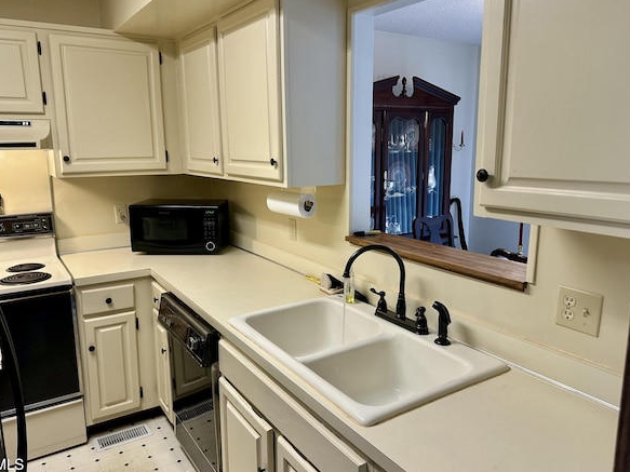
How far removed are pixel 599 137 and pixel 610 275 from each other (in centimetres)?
46

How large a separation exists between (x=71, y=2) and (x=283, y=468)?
8.58 ft

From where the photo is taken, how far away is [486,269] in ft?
4.89

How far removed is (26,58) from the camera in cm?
226

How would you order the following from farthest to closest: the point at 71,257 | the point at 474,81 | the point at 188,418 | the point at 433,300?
the point at 474,81
the point at 71,257
the point at 188,418
the point at 433,300

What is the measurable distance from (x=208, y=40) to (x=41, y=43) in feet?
2.72

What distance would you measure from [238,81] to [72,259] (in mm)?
1425

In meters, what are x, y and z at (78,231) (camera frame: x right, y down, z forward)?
(-1.41, -0.03, 2.80)

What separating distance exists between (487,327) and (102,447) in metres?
2.02

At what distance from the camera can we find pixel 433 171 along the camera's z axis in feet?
12.6

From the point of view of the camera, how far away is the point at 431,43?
392cm

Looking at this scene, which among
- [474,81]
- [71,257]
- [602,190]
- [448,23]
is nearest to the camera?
[602,190]

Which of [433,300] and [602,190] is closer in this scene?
[602,190]

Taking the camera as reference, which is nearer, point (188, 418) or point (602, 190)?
point (602, 190)

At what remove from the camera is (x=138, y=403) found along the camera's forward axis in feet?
8.35

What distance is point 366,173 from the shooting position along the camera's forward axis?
2.02 meters

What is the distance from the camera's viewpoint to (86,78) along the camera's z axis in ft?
7.88

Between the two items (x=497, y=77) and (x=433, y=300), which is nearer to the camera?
(x=497, y=77)

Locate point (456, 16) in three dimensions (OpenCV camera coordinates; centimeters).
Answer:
(95, -147, 318)

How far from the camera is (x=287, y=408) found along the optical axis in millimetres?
1340

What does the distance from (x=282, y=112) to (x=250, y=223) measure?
3.63ft

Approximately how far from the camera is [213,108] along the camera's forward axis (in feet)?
7.50

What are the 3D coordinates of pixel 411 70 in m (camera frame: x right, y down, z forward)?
(0.77, -1.33, 3.82)
